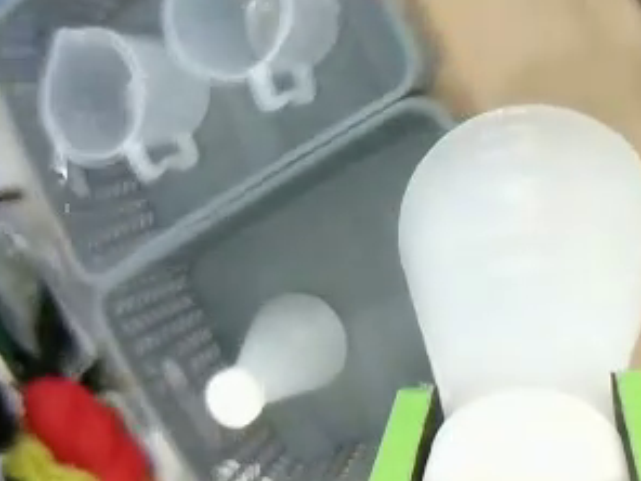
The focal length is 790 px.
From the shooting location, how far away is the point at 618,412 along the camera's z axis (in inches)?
4.98

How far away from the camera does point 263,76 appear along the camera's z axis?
523mm

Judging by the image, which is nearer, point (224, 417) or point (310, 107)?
point (224, 417)

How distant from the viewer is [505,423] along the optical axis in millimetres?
121

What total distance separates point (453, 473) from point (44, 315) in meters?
1.743

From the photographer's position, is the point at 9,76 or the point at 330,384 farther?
the point at 330,384

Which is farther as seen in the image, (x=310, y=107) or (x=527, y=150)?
(x=310, y=107)

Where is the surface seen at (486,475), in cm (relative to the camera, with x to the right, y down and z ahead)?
(2.6, 3.8, 12.0)

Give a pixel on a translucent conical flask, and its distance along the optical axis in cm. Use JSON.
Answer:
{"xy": [529, 243], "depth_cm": 17.4}

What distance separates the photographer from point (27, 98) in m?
0.610

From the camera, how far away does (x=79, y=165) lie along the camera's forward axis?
63.1 centimetres

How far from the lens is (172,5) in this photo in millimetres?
527

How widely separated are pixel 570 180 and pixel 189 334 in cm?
50.9

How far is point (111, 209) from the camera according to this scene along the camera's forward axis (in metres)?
0.645

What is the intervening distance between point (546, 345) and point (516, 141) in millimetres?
82

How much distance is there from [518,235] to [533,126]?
0.158 ft

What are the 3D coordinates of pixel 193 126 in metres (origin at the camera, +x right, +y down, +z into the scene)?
(-0.107, -0.093, 0.648)

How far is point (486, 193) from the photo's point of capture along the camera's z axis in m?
0.194
